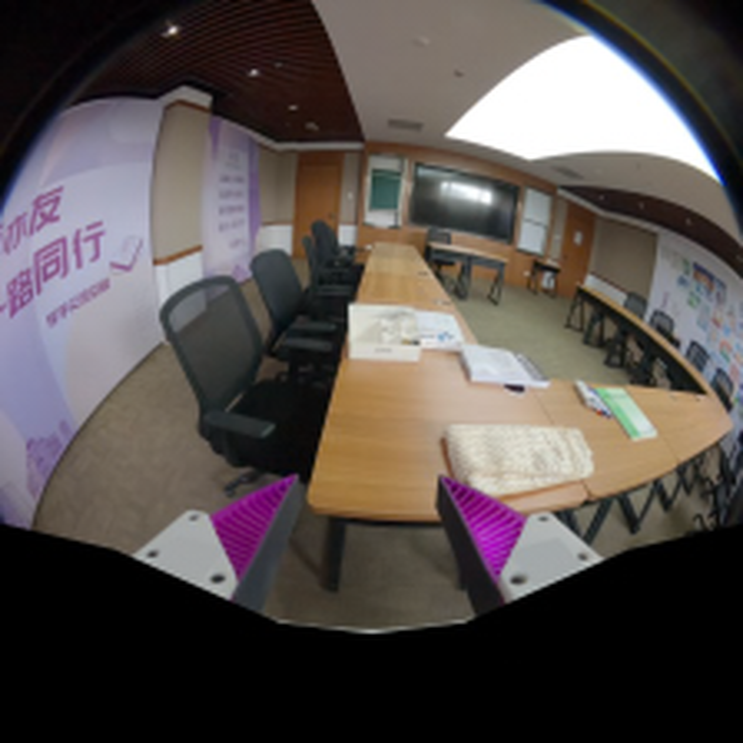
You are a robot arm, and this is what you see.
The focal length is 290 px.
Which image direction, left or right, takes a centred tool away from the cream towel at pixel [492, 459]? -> left
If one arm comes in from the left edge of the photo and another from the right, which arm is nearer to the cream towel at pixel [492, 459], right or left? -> right
